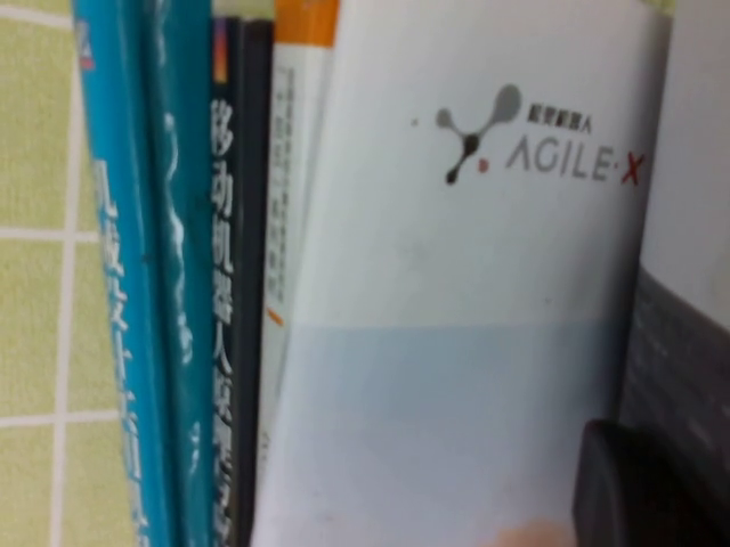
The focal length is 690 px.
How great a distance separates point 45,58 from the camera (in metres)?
0.159

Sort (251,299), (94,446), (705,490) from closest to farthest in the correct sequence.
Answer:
(705,490)
(251,299)
(94,446)

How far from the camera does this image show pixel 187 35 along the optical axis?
0.384 ft

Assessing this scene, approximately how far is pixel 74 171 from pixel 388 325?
10.0 cm

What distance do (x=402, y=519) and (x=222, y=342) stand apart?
46 mm

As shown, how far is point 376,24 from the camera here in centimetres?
9.4

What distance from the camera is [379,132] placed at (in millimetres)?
99

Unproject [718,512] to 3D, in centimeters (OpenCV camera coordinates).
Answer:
(4.6, 3.0, 8.9)

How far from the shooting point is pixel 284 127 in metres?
0.104

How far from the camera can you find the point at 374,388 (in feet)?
0.370

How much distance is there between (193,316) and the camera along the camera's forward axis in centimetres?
13.1

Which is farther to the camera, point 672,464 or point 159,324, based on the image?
point 159,324

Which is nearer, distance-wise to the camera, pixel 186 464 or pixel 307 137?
pixel 307 137

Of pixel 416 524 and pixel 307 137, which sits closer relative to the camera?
pixel 307 137

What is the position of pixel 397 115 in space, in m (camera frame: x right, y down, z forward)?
(0.006, -0.024, 0.100)

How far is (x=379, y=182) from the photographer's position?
0.101 metres

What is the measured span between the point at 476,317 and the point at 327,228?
1.34 inches

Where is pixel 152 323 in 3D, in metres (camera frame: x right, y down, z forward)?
(-0.038, 0.008, 0.130)

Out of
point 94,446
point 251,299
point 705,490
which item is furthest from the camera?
point 94,446

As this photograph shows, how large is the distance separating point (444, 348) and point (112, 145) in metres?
0.067

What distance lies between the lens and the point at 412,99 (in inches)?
3.95

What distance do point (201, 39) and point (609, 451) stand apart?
0.093 m
